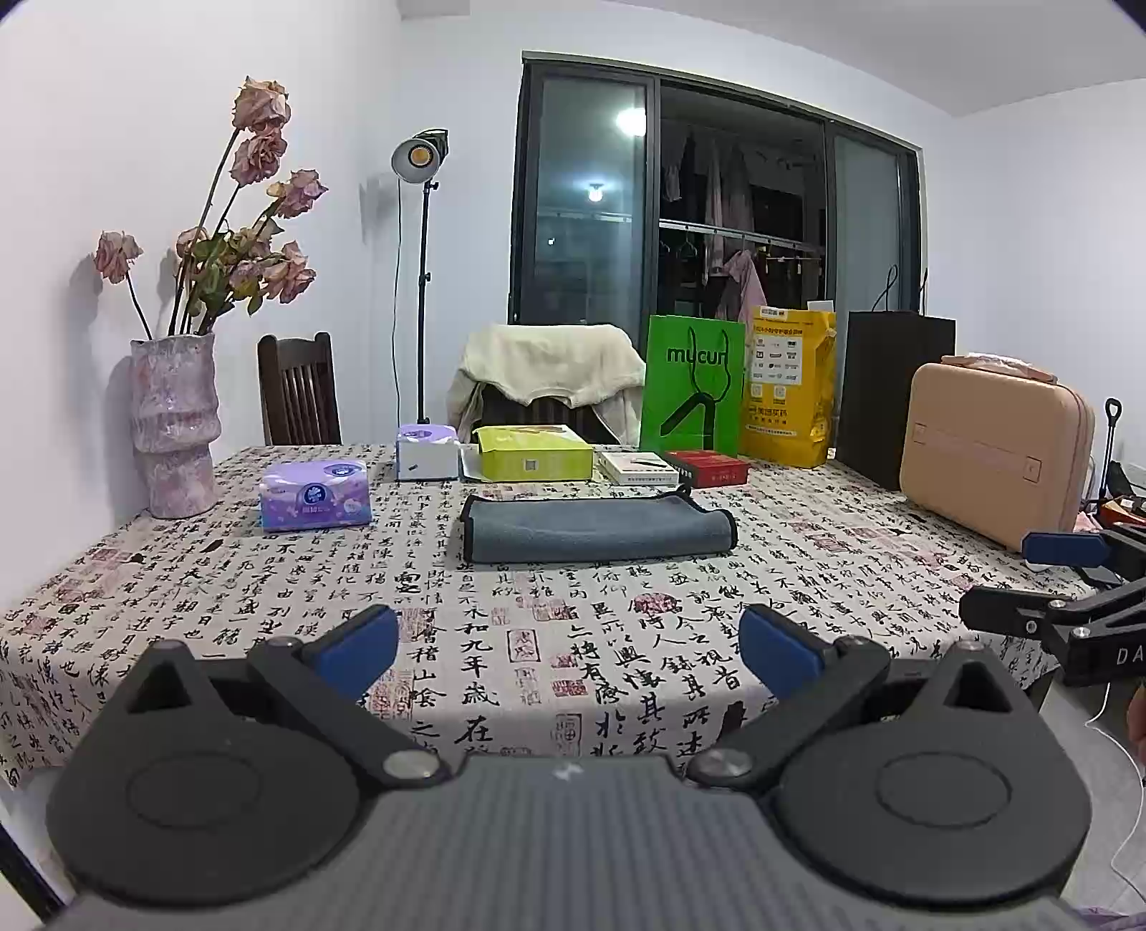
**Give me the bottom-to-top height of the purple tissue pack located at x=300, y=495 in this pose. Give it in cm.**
6.4 cm

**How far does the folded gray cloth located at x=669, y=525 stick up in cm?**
3.8 cm

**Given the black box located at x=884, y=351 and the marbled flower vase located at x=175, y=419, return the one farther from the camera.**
The black box

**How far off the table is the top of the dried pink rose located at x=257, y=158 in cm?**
46.6 cm

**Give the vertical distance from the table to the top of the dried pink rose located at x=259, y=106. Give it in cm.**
53.3 cm

